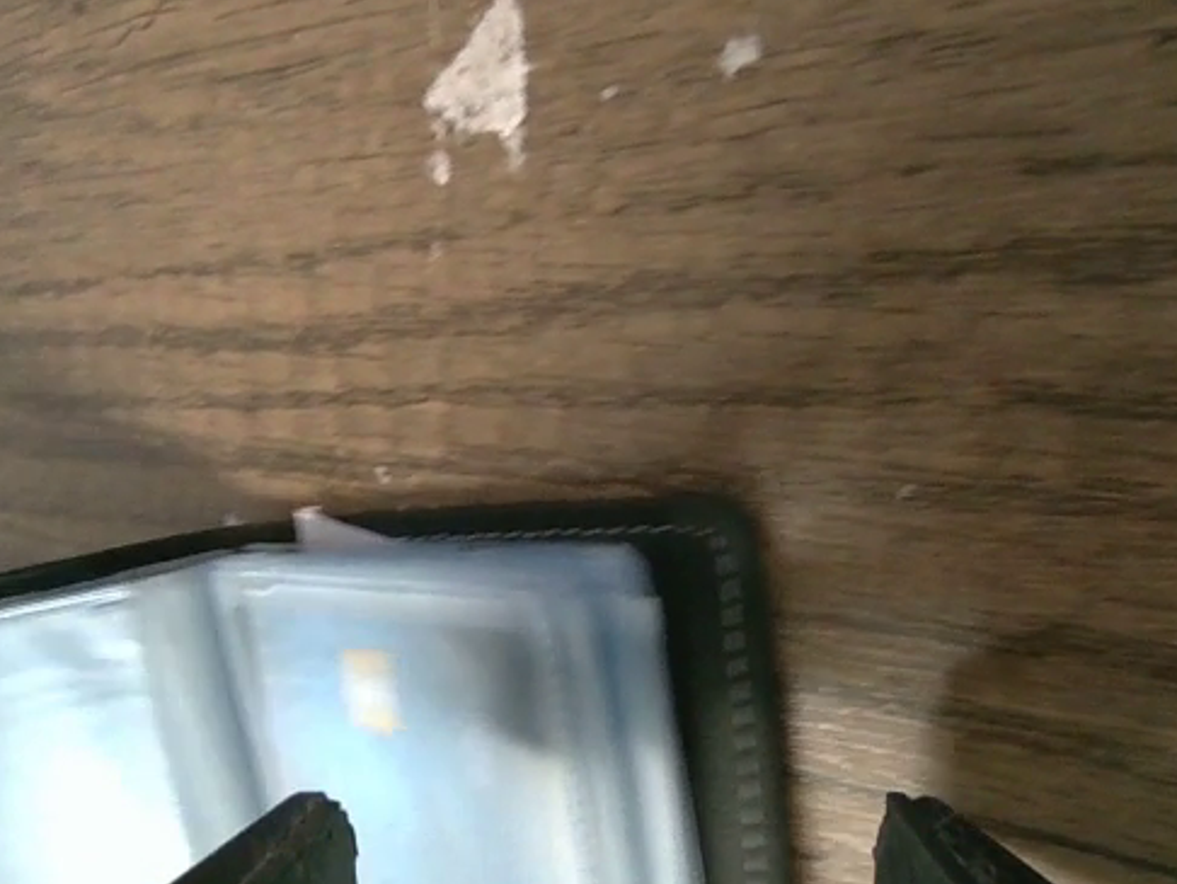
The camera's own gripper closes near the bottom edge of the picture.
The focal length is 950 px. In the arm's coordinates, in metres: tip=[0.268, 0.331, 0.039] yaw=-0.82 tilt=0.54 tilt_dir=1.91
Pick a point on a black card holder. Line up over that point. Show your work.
Black card holder: pixel (698, 543)
Spot straight below the gripper: (708, 757)
Offset right in the image ~ -0.001 m
Offset up in the image ~ 0.027 m
Image right, in the arm's axes = (cos(yaw), sin(yaw)) = (cos(-0.82), sin(-0.82)) = (0.682, -0.731)
Image up, in the arm's axes = (-sin(yaw), cos(yaw)) = (0.731, 0.682)
Move = offset right * image right + offset up * image up = -0.001 * (0.682, -0.731) + 0.027 * (0.731, 0.682) = (0.019, 0.019) m
New position = tip + move = (0.268, 0.331) + (0.019, 0.019) = (0.287, 0.350) m
Distance to move = sqrt(0.019**2 + 0.019**2) = 0.027 m
Already lined up (within 0.02 m)? 0.027 >= 0.02, so no
